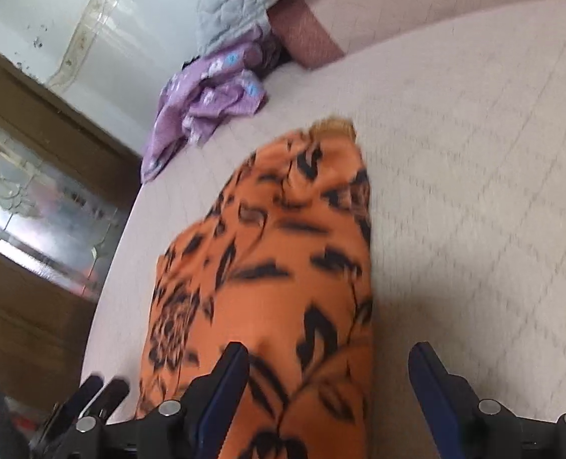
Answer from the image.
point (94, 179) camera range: 99 cm
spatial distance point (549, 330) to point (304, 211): 16 cm
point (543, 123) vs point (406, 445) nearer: point (406, 445)
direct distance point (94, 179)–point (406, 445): 120 cm
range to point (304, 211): 20 cm
